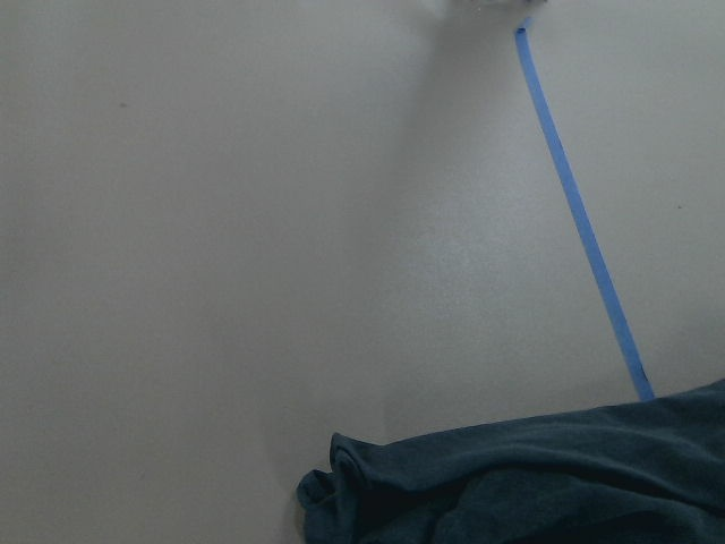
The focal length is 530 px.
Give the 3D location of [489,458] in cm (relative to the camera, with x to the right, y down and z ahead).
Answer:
(5.6, 8.1, 23.3)

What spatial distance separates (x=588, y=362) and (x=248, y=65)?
28.4cm

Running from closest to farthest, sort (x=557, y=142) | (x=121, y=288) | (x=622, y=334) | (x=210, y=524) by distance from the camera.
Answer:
1. (x=210, y=524)
2. (x=121, y=288)
3. (x=622, y=334)
4. (x=557, y=142)

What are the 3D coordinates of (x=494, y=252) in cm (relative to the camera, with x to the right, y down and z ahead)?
(7.9, -1.4, 31.8)

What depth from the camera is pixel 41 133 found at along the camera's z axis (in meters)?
0.31

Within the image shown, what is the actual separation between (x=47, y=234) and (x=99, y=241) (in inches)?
1.12

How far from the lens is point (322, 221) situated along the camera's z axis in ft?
1.02

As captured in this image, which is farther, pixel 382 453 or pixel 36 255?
pixel 36 255

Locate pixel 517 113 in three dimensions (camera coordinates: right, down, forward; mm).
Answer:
(107, -112, 365)

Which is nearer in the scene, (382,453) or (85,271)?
(382,453)

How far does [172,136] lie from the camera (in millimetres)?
324

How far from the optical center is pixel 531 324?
0.987ft

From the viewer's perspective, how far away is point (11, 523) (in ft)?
0.76

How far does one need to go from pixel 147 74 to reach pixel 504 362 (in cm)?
28.5

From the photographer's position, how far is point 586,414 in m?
0.27

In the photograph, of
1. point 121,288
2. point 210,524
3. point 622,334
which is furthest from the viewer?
point 622,334

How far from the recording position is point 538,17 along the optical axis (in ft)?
1.33

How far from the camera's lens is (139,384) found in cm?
26.2

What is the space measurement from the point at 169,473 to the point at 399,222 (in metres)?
0.18

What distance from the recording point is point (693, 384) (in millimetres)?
298

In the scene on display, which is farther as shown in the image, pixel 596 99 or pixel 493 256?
pixel 596 99

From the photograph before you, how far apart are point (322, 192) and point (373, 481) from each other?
0.551 feet

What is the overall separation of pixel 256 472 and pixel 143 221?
0.15 metres
